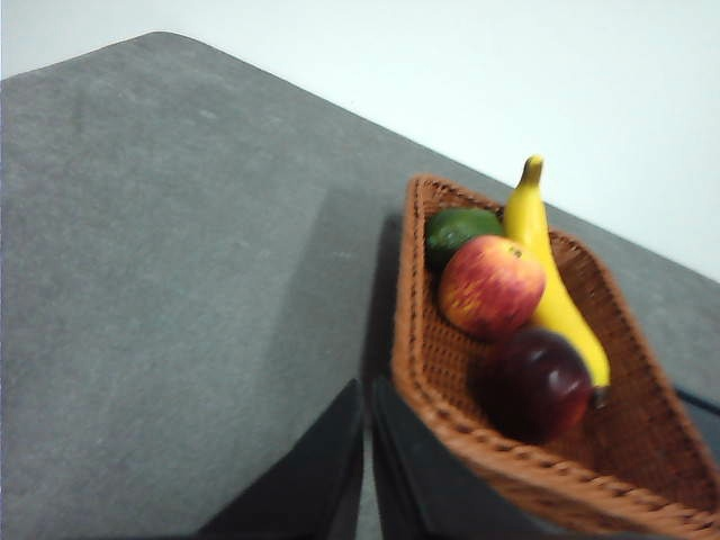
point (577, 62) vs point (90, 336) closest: Point (90, 336)
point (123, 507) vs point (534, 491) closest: Point (123, 507)
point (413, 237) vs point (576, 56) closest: Point (413, 237)
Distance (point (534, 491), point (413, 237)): 17.0 centimeters
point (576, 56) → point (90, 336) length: 62.9 centimeters
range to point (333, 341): 33.0 centimeters
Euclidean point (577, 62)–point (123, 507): 67.0 centimeters
